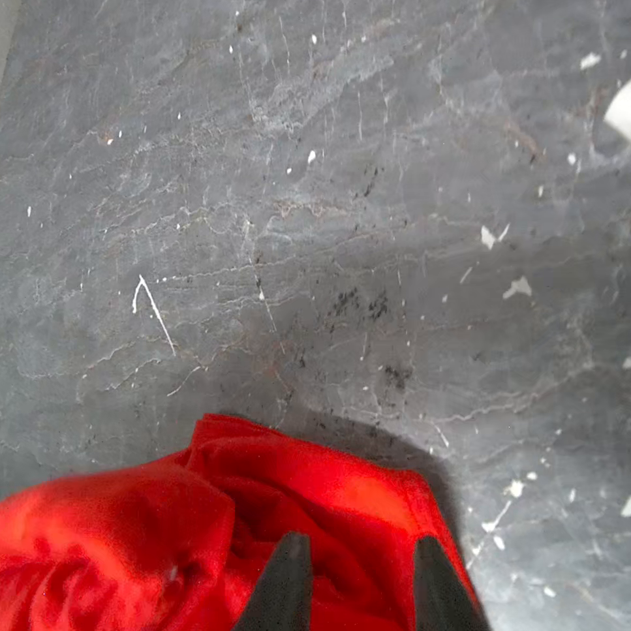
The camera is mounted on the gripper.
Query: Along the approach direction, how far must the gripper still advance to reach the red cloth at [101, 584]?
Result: 0.021 meters
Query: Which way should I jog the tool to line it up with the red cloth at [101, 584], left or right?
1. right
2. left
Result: 2.
